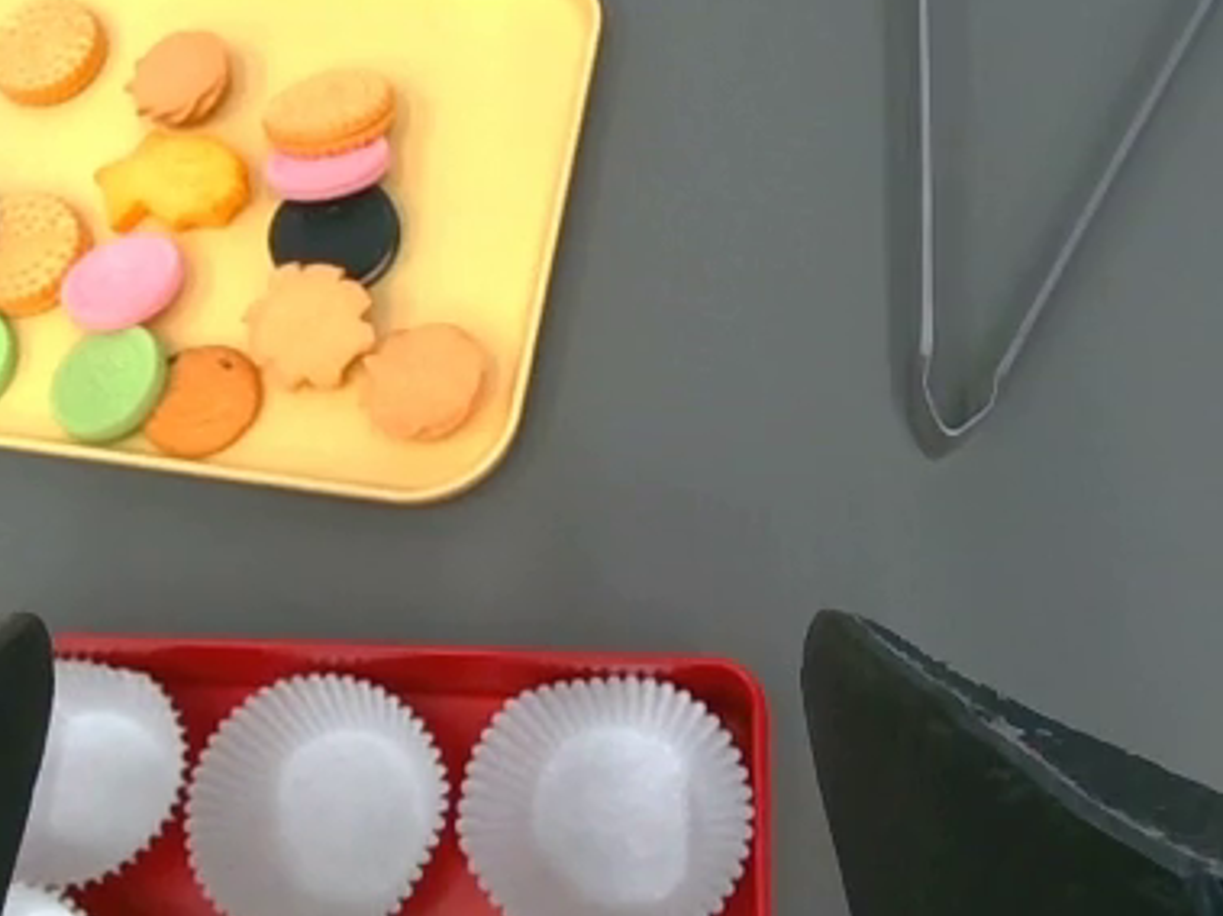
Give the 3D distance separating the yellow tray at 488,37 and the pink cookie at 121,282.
~16.4 centimeters.
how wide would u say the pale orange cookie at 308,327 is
~3.8 centimeters.
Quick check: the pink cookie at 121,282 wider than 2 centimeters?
Yes.
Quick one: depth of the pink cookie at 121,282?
~44.4 centimeters.
